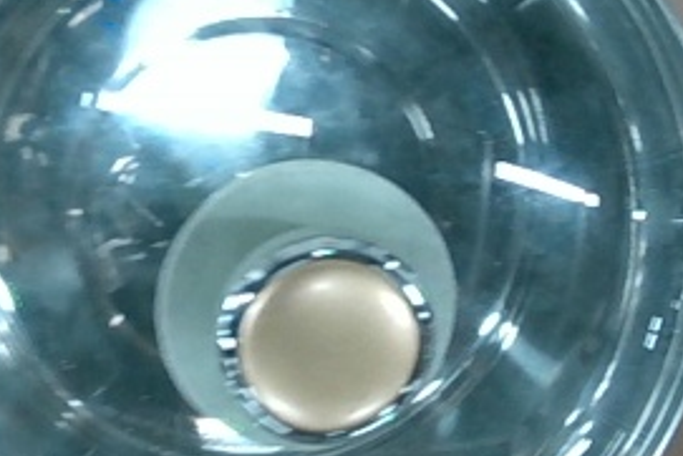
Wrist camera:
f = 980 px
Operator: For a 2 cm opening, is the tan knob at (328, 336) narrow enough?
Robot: No
